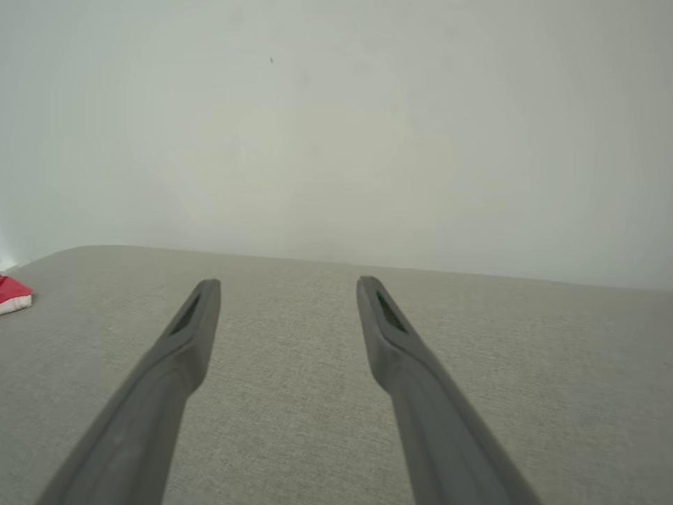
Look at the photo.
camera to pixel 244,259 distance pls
44.1cm
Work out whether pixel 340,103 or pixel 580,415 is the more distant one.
pixel 340,103
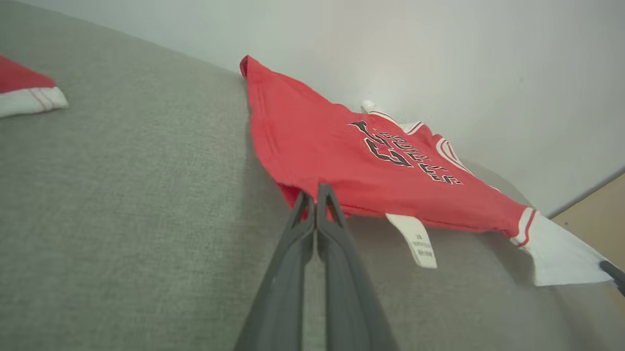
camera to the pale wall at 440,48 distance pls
48.5cm
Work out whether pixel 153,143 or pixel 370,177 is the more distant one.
pixel 370,177
